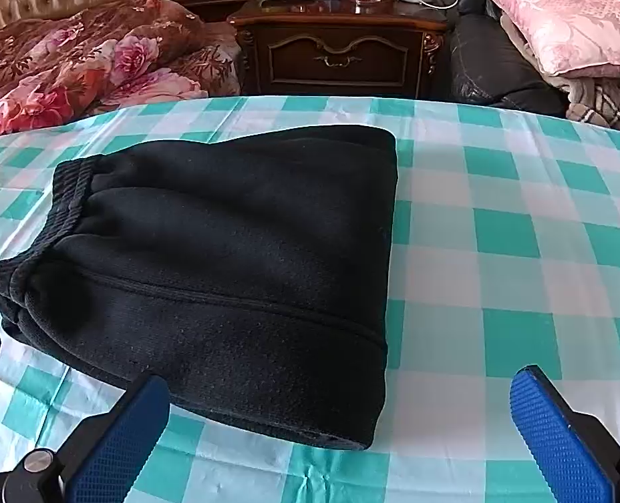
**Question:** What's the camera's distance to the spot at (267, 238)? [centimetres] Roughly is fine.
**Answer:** 23

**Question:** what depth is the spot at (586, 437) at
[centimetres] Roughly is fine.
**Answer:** 7

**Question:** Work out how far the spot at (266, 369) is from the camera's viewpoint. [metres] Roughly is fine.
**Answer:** 0.18

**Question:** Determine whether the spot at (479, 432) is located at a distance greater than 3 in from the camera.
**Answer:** Yes

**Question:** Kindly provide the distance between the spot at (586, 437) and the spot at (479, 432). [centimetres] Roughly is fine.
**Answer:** 17

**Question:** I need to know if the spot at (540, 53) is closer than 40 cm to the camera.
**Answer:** No

